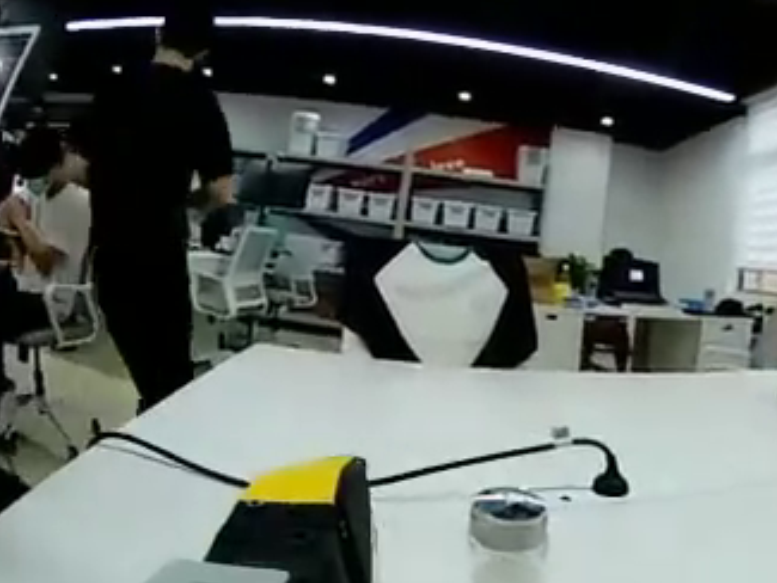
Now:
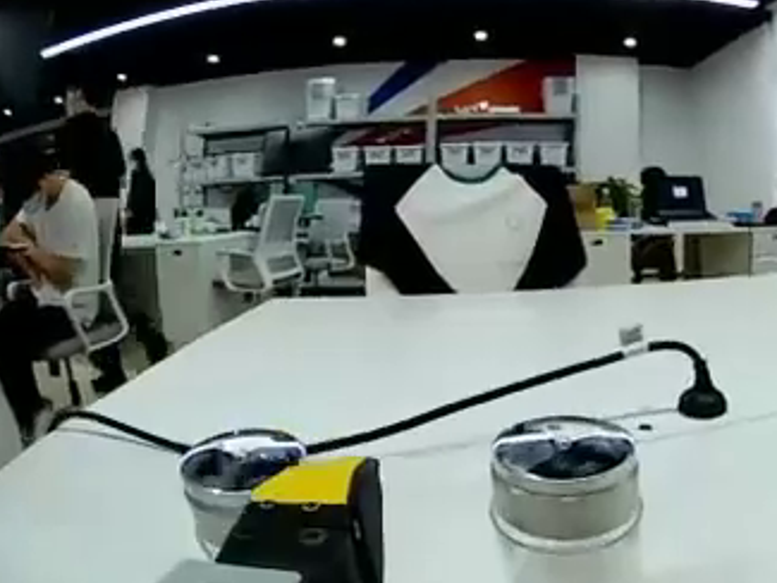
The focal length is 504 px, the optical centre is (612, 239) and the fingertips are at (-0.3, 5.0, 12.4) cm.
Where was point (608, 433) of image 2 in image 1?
[533, 500]
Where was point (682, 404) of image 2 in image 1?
[595, 485]
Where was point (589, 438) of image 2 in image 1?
[522, 501]
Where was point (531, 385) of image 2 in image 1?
[477, 462]
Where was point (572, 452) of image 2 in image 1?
[513, 507]
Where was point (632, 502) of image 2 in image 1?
[542, 537]
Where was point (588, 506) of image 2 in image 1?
[522, 535]
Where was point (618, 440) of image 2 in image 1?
[538, 505]
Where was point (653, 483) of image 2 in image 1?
[562, 536]
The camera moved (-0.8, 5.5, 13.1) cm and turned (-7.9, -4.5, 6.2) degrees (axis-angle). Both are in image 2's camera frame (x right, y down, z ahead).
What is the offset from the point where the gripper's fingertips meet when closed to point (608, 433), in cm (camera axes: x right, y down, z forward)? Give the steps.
Match in image 1: (533, 500)
Lens distortion: too large to triangulate
Depth ~ 14.3 cm
Right of the camera ~ -0.1 cm
Down from the camera ~ 5.8 cm
Offset = (right, down, depth) - fingertips = (-0.1, 5.8, 14.3) - (-0.3, 5.0, 12.4) = (0.2, 0.8, 1.9) cm
Between the fingers? no
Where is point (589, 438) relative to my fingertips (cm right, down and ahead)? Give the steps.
Match in image 1: (522, 501)
Lens distortion: too large to triangulate
Depth ~ 13.9 cm
Right of the camera ~ -0.7 cm
Down from the camera ~ 5.8 cm
Offset = (right, down, depth) - fingertips = (-0.7, 5.8, 13.9) - (-0.3, 5.0, 12.4) = (-0.4, 0.8, 1.5) cm
Between the fingers? maybe
